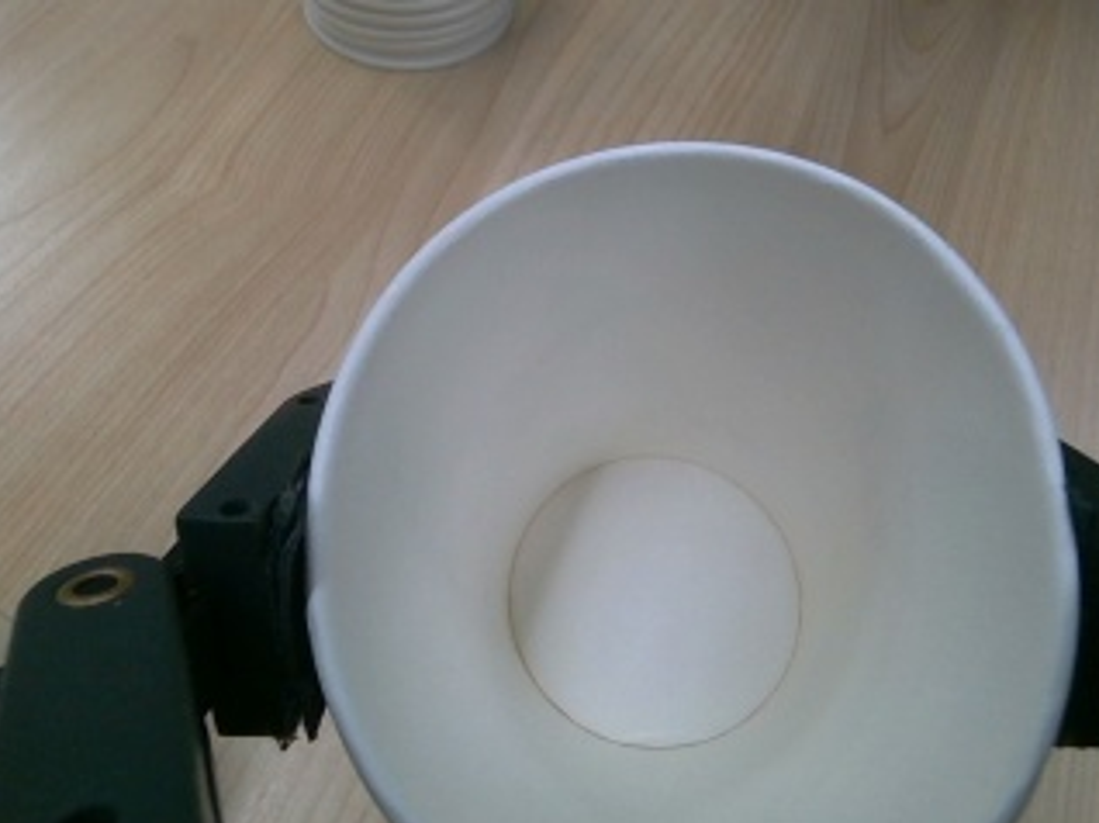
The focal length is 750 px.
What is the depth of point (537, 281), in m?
0.092
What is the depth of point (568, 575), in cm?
12.6
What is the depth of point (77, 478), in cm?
17.6
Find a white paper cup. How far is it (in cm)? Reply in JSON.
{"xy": [692, 610], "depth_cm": 12.2}
